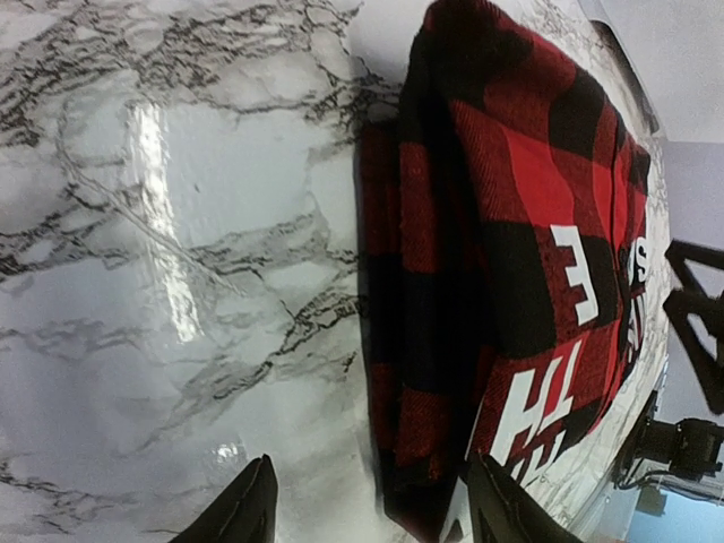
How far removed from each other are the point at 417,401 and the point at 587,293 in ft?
0.263

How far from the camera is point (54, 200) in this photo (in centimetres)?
7.4

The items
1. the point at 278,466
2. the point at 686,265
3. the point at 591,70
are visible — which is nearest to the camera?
the point at 278,466

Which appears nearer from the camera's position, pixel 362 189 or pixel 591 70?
pixel 362 189

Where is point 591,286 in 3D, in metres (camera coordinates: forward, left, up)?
(0.138, -0.091, -0.003)

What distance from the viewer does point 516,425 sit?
0.109 m

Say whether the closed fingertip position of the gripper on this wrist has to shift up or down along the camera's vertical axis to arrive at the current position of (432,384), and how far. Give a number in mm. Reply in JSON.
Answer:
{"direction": "up", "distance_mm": 20}

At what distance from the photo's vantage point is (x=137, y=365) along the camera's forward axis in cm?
9.0

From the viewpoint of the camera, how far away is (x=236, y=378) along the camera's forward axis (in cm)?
10.8

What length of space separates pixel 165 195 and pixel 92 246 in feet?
0.081

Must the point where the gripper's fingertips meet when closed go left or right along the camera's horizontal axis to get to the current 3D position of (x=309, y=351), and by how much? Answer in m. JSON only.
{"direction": "left", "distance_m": 0.021}

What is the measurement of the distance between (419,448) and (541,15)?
289mm

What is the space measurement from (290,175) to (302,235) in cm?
1.9

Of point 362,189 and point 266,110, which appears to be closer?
point 266,110

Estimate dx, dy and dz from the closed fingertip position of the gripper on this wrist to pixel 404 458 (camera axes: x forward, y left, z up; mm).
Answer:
(30, -11, -9)

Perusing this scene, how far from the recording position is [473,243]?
111 millimetres

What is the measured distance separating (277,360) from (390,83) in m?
0.111

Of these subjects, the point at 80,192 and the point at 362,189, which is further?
the point at 362,189

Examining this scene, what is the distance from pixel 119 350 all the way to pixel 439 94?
11.8 centimetres

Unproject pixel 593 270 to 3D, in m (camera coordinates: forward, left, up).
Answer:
(0.143, -0.095, 0.004)

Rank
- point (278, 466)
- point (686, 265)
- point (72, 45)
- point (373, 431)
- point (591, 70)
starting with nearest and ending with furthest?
1. point (72, 45)
2. point (278, 466)
3. point (373, 431)
4. point (686, 265)
5. point (591, 70)

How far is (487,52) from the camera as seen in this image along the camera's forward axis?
0.105 metres

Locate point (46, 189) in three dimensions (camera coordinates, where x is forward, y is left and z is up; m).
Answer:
(0.072, 0.083, 0.023)

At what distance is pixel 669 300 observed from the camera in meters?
0.169

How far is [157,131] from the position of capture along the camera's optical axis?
0.293 ft

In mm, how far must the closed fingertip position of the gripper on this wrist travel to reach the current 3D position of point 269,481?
27

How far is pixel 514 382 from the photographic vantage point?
0.101 metres
